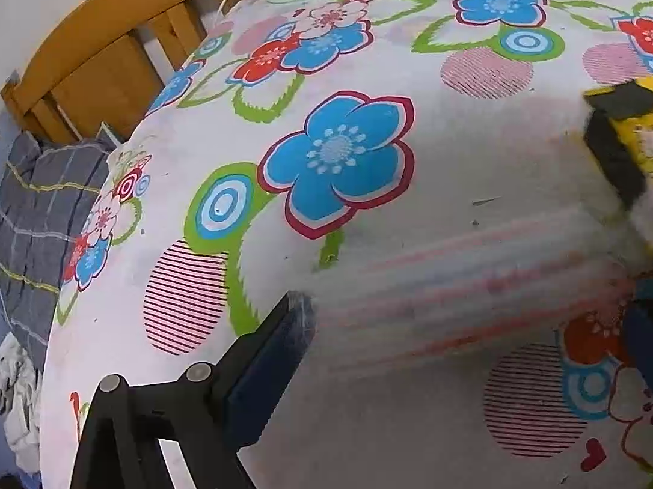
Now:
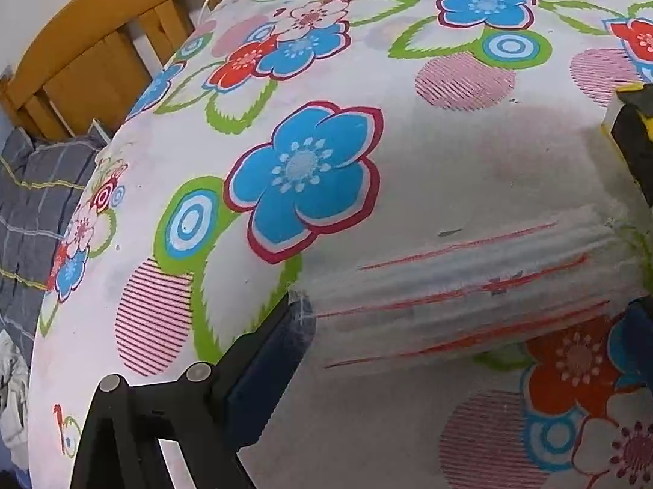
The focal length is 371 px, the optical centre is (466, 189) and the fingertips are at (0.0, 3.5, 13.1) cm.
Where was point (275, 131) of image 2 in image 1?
[307, 120]
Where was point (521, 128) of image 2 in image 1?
[540, 114]
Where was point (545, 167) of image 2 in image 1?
[564, 150]
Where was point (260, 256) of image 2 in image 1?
[299, 232]
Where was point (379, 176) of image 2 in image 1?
[413, 157]
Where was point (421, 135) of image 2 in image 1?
[449, 121]
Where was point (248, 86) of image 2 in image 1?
[274, 80]
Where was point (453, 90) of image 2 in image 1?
[476, 79]
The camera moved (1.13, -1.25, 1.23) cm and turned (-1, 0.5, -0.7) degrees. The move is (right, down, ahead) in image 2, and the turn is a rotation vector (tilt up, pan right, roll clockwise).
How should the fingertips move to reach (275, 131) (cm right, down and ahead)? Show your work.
Match in image 1: (307, 120)
Lens distortion: too large to triangulate
Estimated depth ≈ 17.8 cm
Right of the camera ≈ -10.2 cm
Down from the camera ≈ -3.1 cm
From the fingertips = (right, down, depth) − fingertips = (-10.2, -3.1, 17.8) − (0.0, 3.5, 13.1) = (-10.2, -6.6, 4.7) cm
Between the fingers? no
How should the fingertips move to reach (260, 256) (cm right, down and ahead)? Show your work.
Match in image 1: (299, 232)
Lens distortion: too large to triangulate
Estimated depth ≈ 13.2 cm
Right of the camera ≈ -8.4 cm
Down from the camera ≈ 2.8 cm
From the fingertips = (right, down, depth) − fingertips = (-8.4, 2.8, 13.2) − (0.0, 3.5, 13.1) = (-8.4, -0.7, 0.1) cm
Between the fingers? no
